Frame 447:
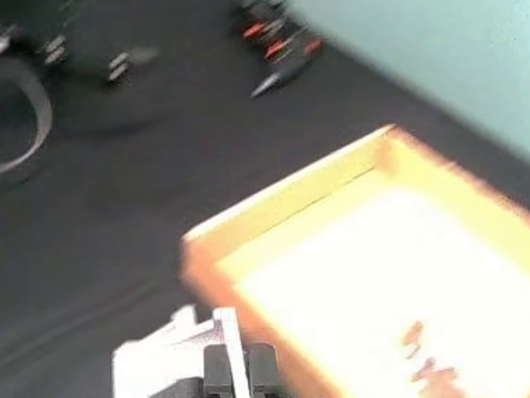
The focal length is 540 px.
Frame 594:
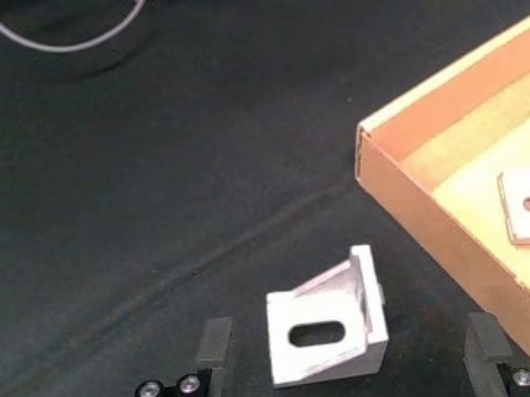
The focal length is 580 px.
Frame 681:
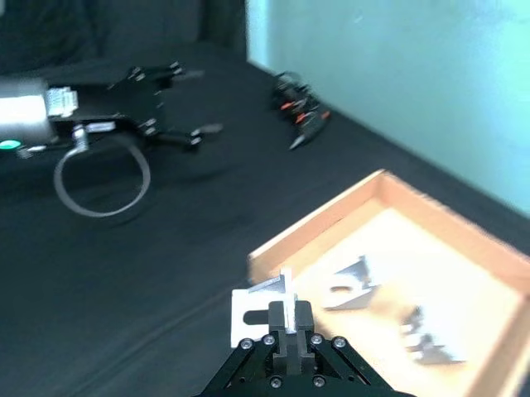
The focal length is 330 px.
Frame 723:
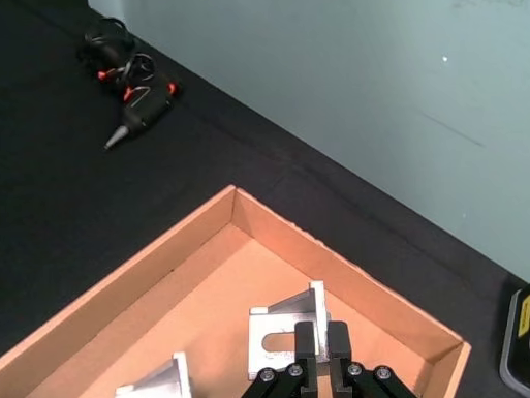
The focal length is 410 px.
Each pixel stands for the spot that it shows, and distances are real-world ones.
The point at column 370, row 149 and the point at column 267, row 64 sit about 10 inches from each other.
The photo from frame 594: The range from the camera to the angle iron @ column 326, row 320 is 9 inches.
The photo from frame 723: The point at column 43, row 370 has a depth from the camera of 9 inches.
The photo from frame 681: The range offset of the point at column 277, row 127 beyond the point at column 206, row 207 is 5 inches.
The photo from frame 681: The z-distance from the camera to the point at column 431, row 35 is 26 inches.
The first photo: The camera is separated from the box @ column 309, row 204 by 17 inches.
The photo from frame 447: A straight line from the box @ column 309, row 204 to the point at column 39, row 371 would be 9 inches long.
